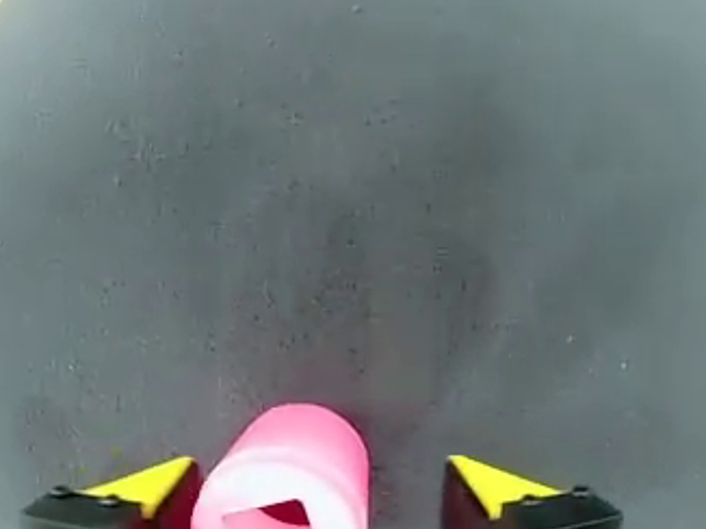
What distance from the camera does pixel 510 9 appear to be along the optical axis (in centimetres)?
14.5

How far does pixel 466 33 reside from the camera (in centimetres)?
14.4

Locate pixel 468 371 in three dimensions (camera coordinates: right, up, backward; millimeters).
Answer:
(34, -31, -127)

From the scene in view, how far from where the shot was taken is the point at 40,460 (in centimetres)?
12.3

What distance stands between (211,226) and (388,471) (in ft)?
0.295

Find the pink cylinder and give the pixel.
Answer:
[282, 508]

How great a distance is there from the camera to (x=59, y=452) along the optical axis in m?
0.124

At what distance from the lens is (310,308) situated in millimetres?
130

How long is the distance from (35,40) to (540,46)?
0.206m

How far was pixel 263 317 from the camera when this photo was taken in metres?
0.130

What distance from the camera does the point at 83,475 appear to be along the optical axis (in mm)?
123

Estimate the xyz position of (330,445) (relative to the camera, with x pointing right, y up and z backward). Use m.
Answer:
(-0.005, -0.040, -0.095)

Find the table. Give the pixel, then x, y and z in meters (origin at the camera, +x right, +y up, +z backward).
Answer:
(386, 122), at (0.011, 0.044, -0.138)

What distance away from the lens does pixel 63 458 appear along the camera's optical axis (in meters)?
0.123

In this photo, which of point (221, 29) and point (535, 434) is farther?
point (221, 29)

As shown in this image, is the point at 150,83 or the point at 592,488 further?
the point at 150,83

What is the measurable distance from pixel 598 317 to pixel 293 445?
102 mm

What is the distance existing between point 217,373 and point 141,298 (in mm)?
34
